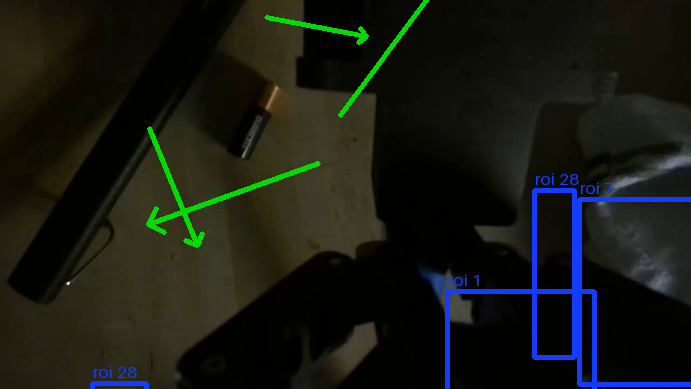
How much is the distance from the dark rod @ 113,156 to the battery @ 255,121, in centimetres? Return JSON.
{"value_cm": 7.6}
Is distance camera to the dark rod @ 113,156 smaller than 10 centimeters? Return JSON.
{"value": false}
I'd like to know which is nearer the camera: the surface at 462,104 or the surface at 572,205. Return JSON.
{"value": "surface at 462,104"}
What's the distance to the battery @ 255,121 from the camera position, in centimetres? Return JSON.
{"value_cm": 22.4}
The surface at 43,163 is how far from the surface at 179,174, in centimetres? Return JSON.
{"value_cm": 10.2}
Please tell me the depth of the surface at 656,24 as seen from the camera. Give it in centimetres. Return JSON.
{"value_cm": 20.7}
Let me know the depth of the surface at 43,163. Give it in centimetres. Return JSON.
{"value_cm": 26.5}
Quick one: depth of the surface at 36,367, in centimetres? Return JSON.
{"value_cm": 25.3}
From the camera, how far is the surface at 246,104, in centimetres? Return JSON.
{"value_cm": 24.1}
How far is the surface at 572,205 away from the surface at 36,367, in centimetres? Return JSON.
{"value_cm": 33.7}
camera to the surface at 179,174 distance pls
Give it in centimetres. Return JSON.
{"value_cm": 24.4}
